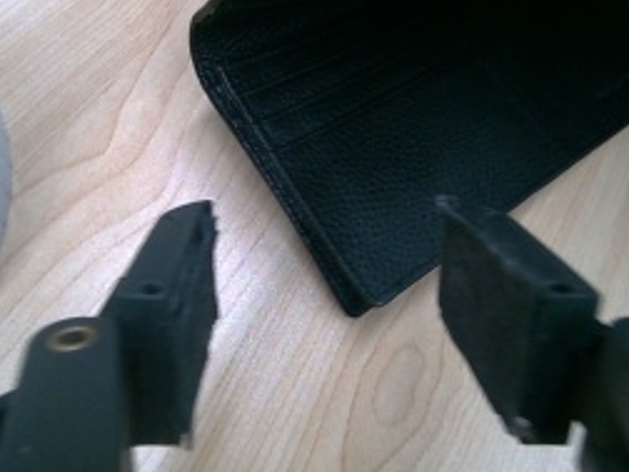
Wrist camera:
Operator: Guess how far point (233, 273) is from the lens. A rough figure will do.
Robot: 17 centimeters
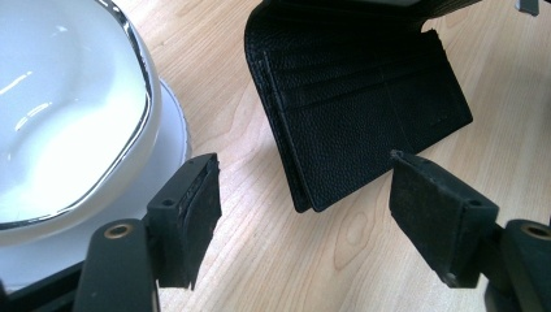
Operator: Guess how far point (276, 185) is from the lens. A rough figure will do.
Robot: 21 centimeters
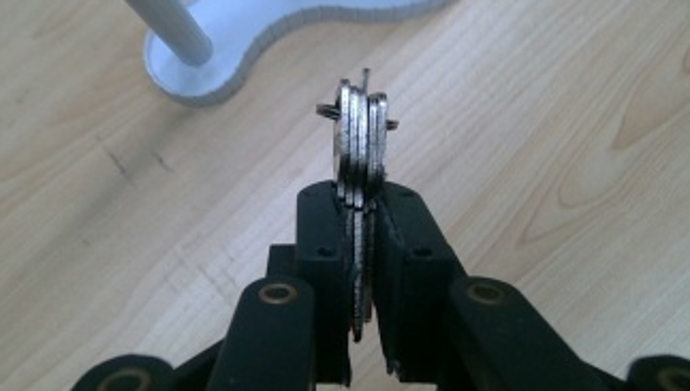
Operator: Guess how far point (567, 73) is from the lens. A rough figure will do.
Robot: 26 centimeters
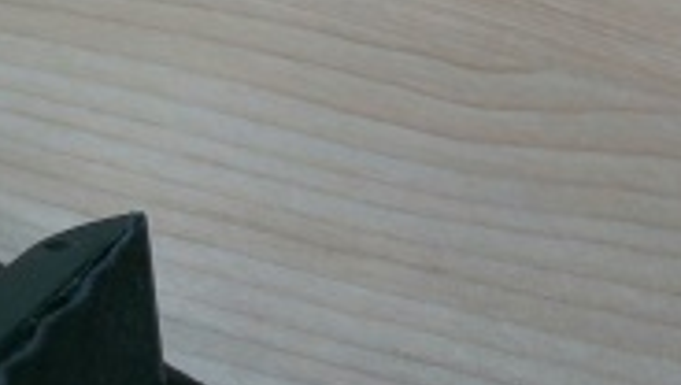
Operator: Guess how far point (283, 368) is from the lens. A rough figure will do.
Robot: 13 centimeters
